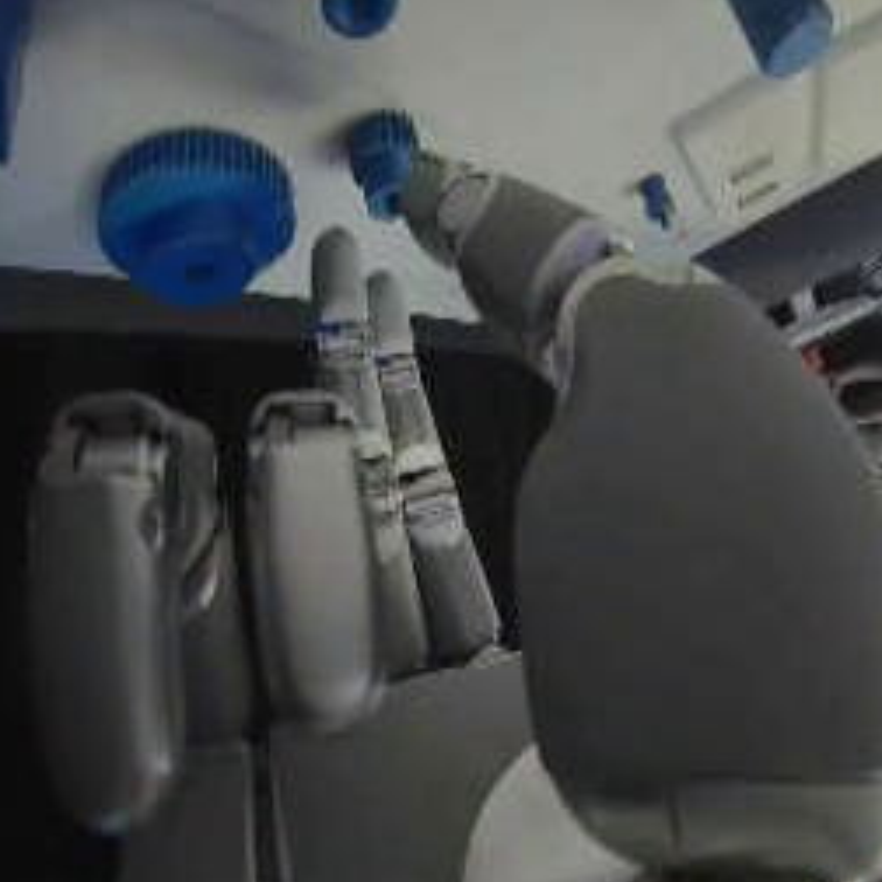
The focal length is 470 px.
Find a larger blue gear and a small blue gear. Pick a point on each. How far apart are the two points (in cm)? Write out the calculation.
Larger blue gear: pixel (194, 211), depth ≈ 10.9 cm
Small blue gear: pixel (383, 155), depth ≈ 12.3 cm
Difference in the image plane ≈ 5.3 cm
Depth difference = 12.3 - 10.9 = 1.4 cm
Total distance = sqrt(difference in the image plane^2 + depth difference^2) = sqrt(5.3^2 + 1.4^2) = 5.5 cm
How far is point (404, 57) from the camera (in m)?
0.101
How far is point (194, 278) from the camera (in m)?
0.125
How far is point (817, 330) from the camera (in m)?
1.371
